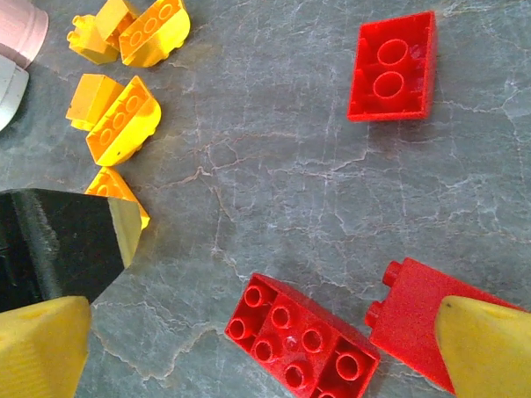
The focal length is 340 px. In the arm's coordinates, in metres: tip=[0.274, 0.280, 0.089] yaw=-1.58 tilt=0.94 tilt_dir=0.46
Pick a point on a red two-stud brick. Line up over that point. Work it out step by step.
Red two-stud brick: at (401, 321)
Spot straight below the gripper: (350, 311)
Error right in the image ≈ 0.027 m
Error up in the image ≈ -0.003 m
Image right, in the arm's axes = (cos(yaw), sin(yaw)) = (cos(-1.58), sin(-1.58)) = (-0.009, -1.000)
Image up, in the arm's axes = (-sin(yaw), cos(yaw)) = (1.000, -0.009)
Move = error right × image right + error up × image up = 0.027 × (-0.009, -1.000) + (-0.003) × (1.000, -0.009) = (-0.003, -0.027) m
Goal = tip + move = (0.274, 0.280) + (-0.003, -0.027) = (0.271, 0.253) m
Length of the move = √((-0.003)² + (-0.027)²) = 0.027 m
Lined up before the move (within 0.02 m)? 0.027 ≥ 0.02, so no
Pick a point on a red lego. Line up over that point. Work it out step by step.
Red lego: at (396, 48)
Spot straight below the gripper: (350, 311)
Error right in the image ≈ 0.038 m
Error up in the image ≈ 0.109 m
Image right, in the arm's axes = (cos(yaw), sin(yaw)) = (cos(-1.58), sin(-1.58)) = (-0.009, -1.000)
Image up, in the arm's axes = (-sin(yaw), cos(yaw)) = (1.000, -0.009)
Move = error right × image right + error up × image up = 0.038 × (-0.009, -1.000) + 0.109 × (1.000, -0.009) = (0.109, -0.039) m
Goal = tip + move = (0.274, 0.280) + (0.109, -0.039) = (0.383, 0.241) m
Length of the move = √(0.109² + (-0.039)²) = 0.116 m
Lined up before the move (within 0.02 m)? 0.116 ≥ 0.02, so no
